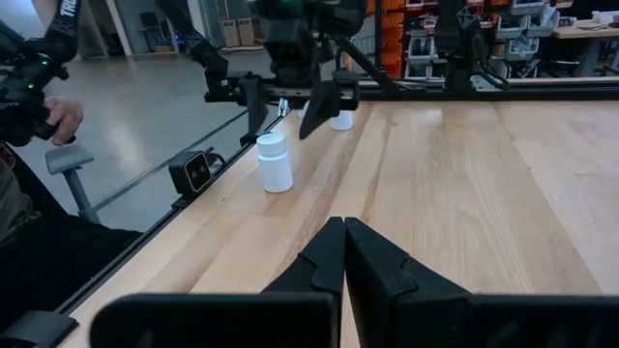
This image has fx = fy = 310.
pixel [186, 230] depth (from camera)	360 millimeters
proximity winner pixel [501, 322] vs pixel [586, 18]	pixel [501, 322]
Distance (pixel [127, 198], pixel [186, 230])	1872 millimeters
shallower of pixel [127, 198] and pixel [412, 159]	pixel [412, 159]
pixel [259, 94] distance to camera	427 millimeters
